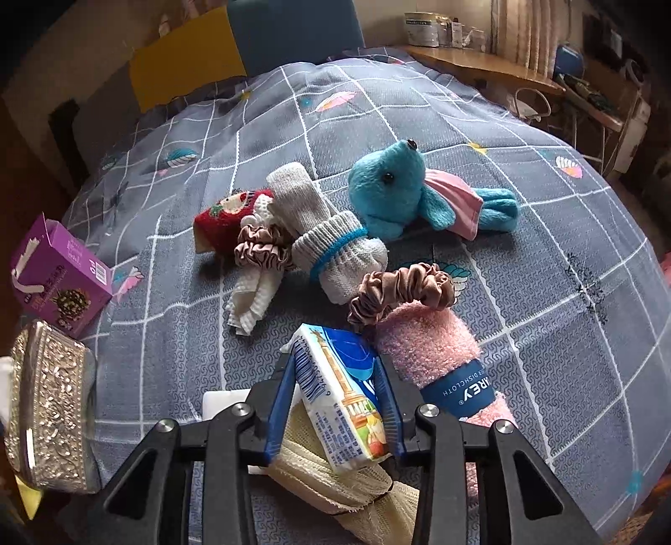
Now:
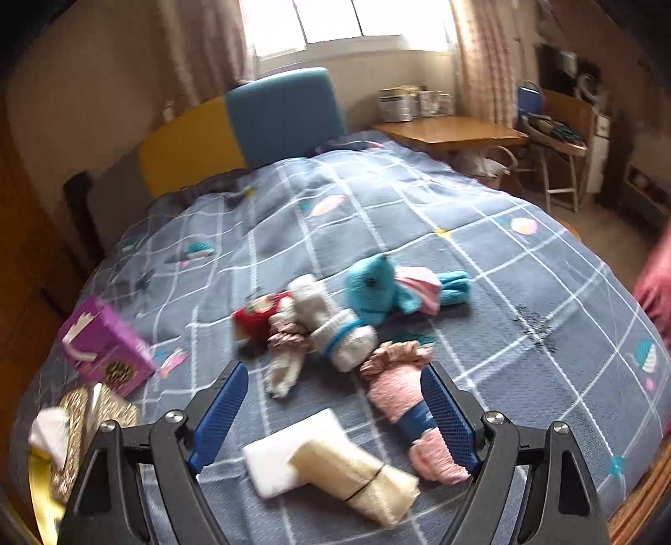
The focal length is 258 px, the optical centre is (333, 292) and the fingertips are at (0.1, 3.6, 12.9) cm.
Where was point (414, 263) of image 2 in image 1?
[442, 172]
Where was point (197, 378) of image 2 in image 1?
[150, 305]
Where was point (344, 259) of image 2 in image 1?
[349, 158]
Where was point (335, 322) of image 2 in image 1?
[326, 226]
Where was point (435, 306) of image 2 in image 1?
[473, 227]
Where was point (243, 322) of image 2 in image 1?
[204, 228]
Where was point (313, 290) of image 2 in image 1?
[298, 181]
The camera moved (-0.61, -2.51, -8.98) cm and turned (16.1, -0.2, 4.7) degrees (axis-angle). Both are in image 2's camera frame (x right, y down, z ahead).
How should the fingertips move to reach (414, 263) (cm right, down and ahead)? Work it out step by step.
Same point in image 1: (442, 172)
Lens distortion: too large to triangulate
Depth: about 35.4 cm
Right of the camera: about 11.6 cm
Down from the camera: about -4.2 cm
From the fingertips = (right, down, depth) - fingertips = (11.6, -4.2, 35.4) - (0.1, 3.6, 12.9) = (11.5, -7.8, 22.5) cm
Would the fingertips close on that exact spot? no
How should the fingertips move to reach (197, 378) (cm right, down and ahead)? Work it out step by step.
Same point in image 1: (150, 305)
Lens distortion: too large to triangulate
Depth: about 29.7 cm
Right of the camera: about -18.2 cm
Down from the camera: about 11.5 cm
From the fingertips = (right, down, depth) - fingertips = (-18.2, 11.5, 29.7) - (0.1, 3.6, 12.9) = (-18.3, 7.9, 16.8) cm
Would the fingertips close on that exact spot? no
